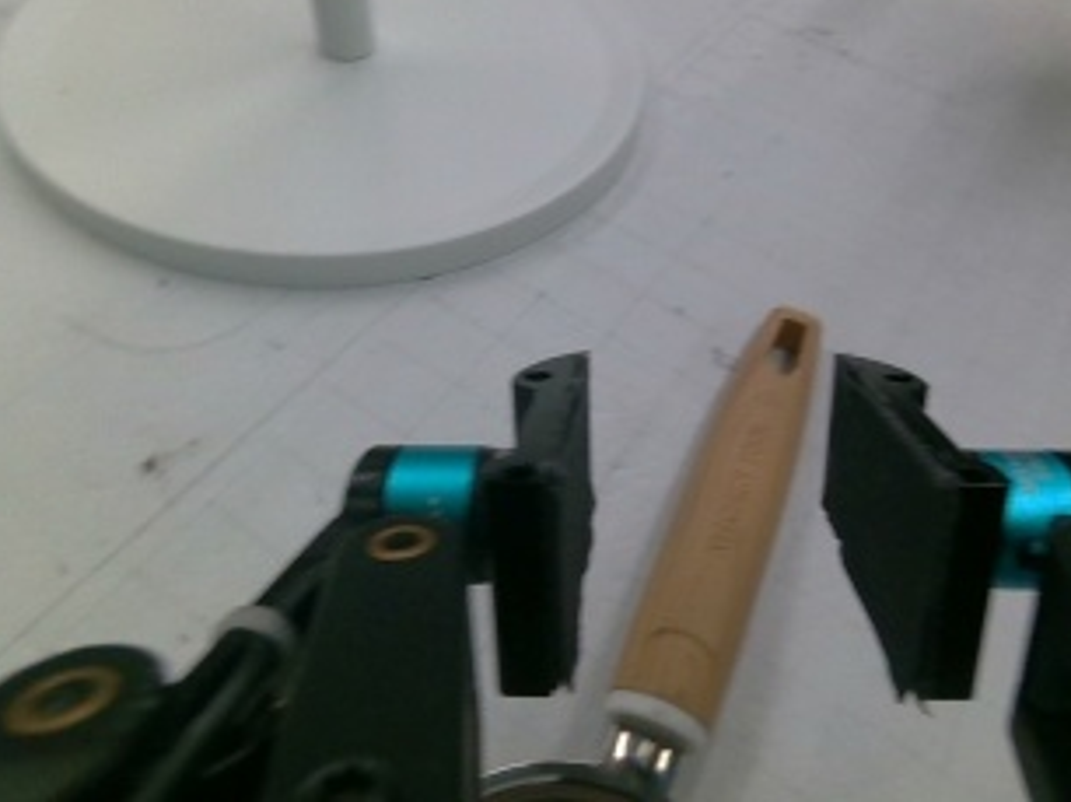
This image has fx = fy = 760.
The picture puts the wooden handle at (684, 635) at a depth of 0.148 meters.
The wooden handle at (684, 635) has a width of 0.022 meters.
